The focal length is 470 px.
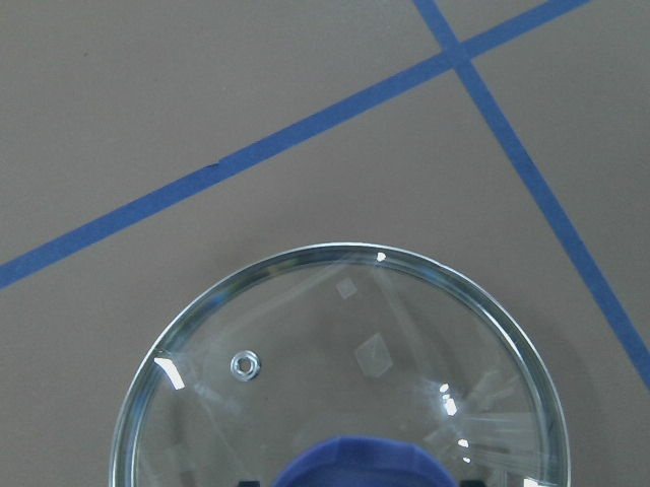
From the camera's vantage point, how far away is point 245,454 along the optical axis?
0.21 metres

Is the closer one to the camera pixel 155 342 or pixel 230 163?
pixel 155 342

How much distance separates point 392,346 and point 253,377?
64 mm

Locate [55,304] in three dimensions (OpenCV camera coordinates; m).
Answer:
(-0.123, 0.027, 0.215)

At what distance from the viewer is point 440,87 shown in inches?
9.39

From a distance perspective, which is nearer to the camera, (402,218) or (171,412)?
(171,412)

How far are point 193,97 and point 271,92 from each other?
1.51 inches

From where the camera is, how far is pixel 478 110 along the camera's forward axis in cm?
23.8

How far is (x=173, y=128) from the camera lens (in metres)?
0.23

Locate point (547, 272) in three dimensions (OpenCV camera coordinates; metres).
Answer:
(0.108, 0.013, 0.227)

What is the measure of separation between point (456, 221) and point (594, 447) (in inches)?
4.80

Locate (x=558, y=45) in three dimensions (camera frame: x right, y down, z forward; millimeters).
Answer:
(121, -105, 245)

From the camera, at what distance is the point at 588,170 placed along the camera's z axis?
0.773 ft

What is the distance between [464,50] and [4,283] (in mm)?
250

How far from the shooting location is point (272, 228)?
0.23 m

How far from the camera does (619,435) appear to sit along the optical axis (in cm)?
21.8

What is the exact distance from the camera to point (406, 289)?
0.703 ft

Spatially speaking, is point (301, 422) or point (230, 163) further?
point (230, 163)

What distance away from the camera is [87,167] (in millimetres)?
225

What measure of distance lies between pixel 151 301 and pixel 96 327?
27 millimetres
